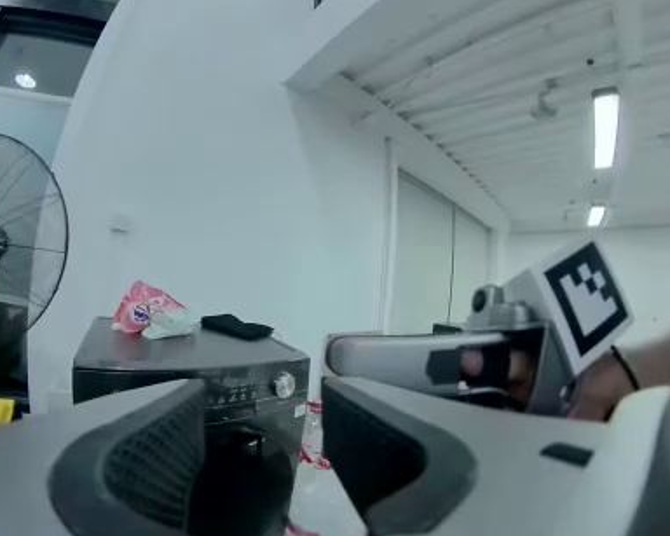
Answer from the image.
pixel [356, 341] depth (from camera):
17.5 cm
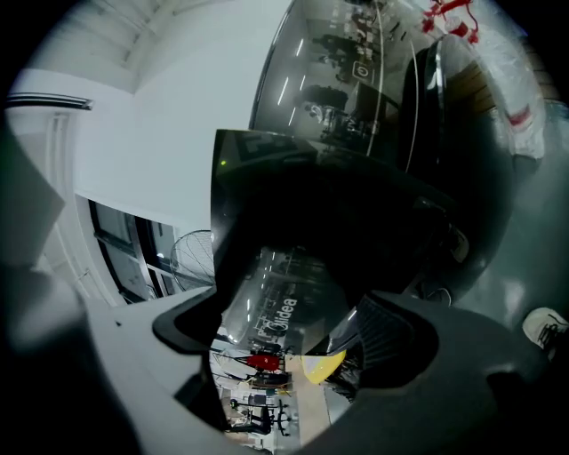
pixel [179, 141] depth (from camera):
71.1 cm
